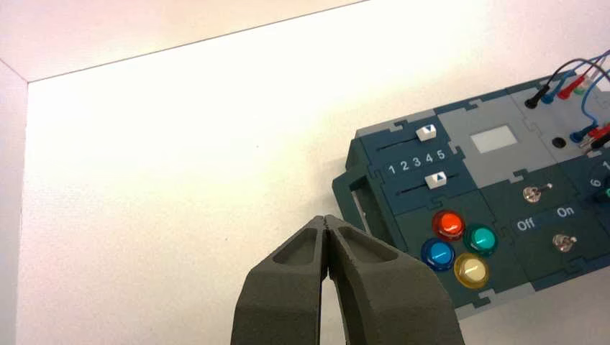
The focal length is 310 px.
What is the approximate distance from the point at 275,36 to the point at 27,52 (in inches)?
15.22

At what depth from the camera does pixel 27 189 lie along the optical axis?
44.2cm

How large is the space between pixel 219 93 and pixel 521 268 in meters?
0.46

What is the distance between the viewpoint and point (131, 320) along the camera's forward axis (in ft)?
1.22

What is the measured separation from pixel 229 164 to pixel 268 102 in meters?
0.12

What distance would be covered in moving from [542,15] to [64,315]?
872 mm

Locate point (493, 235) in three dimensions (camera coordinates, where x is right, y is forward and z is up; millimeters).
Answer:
(188, 307, -61)

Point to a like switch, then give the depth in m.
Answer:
(562, 242), 0.308 m

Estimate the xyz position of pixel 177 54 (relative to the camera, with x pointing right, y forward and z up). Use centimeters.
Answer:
(-22.0, 53.8, 20.8)

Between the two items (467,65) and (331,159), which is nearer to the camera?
(331,159)

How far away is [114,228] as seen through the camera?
1.368 ft

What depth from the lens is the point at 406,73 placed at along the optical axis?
50.9 cm

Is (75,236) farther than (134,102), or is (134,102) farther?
(134,102)

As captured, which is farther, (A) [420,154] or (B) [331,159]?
(B) [331,159]

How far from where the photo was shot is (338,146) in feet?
1.51

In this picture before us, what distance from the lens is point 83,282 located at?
39.0 centimetres

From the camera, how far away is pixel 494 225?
320mm

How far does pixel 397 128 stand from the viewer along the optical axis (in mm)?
368
